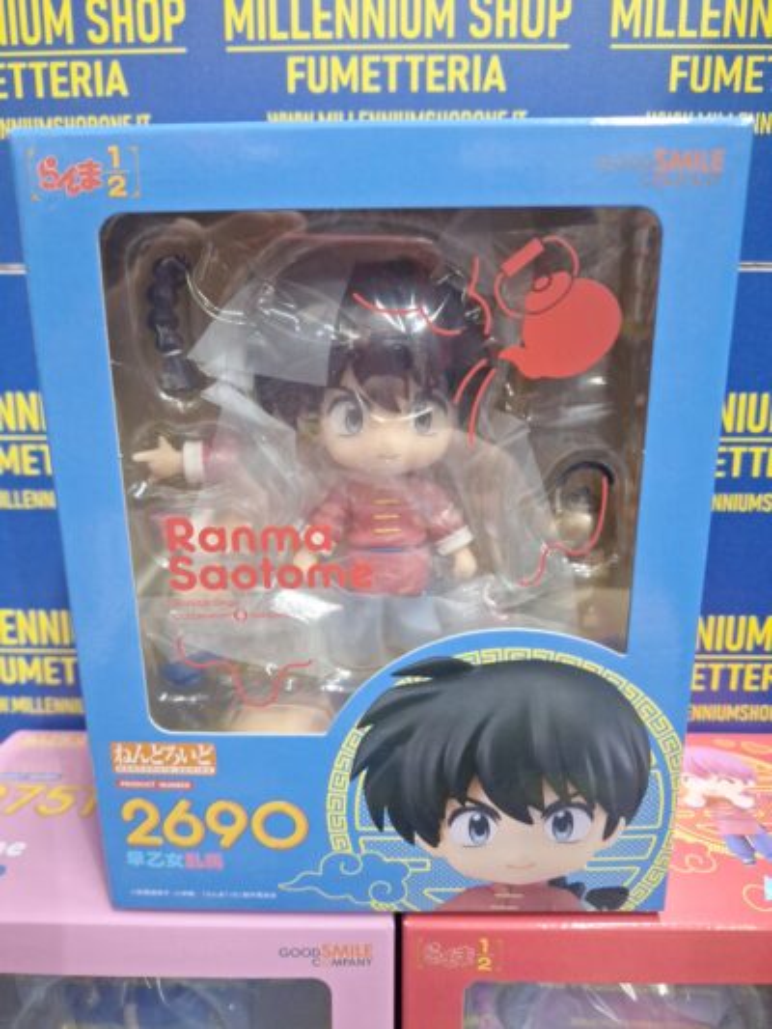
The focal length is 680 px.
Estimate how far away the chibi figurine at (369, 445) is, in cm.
17.3
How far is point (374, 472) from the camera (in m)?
0.145
